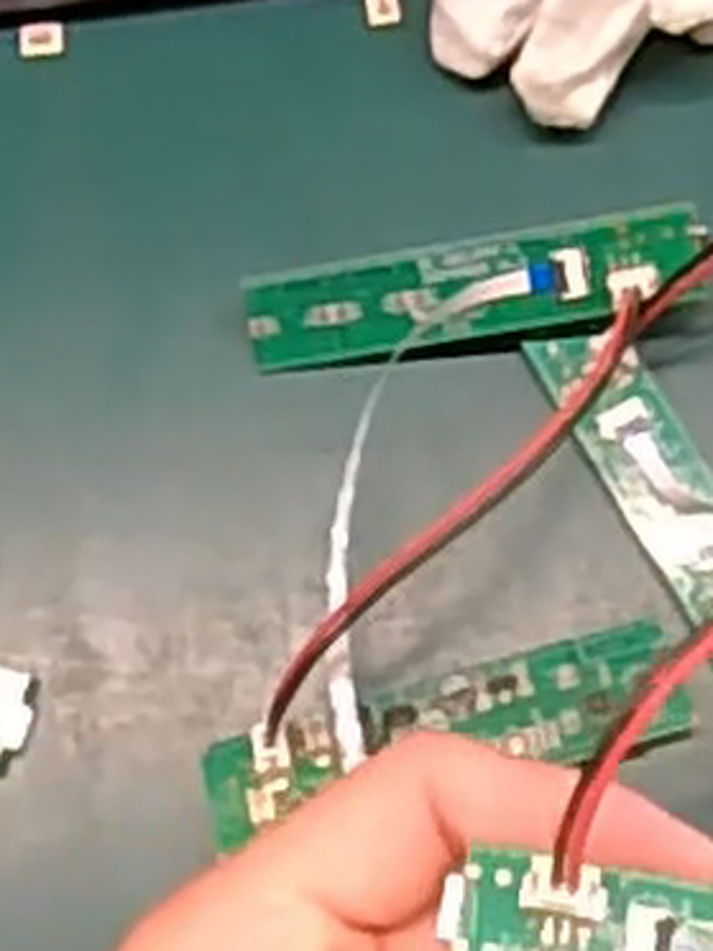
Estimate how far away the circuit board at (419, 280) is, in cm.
33.0
